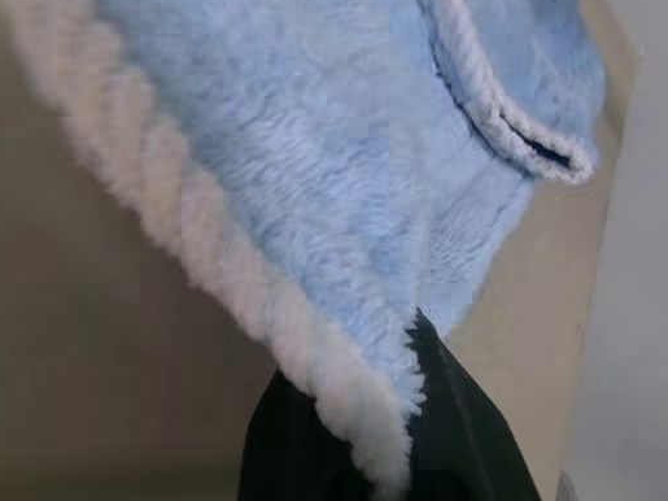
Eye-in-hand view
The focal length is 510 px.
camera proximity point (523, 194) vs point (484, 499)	point (484, 499)
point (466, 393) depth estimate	0.065 m
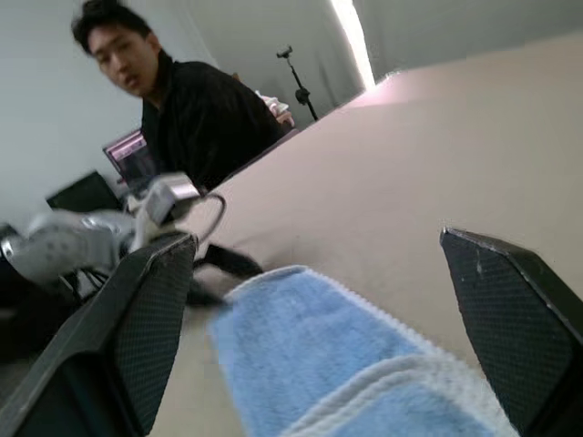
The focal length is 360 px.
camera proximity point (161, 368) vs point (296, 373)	point (161, 368)
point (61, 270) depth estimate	0.362 m
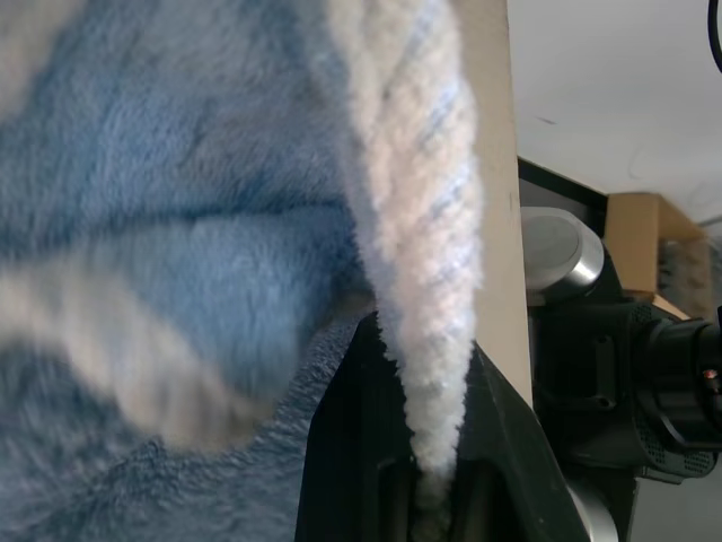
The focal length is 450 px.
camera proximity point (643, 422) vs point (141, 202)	point (141, 202)
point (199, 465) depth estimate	0.078 m
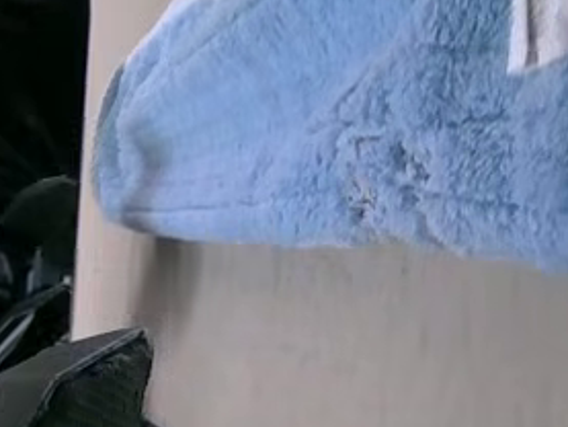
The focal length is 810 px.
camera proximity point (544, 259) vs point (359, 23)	point (544, 259)
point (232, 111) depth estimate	0.225 m
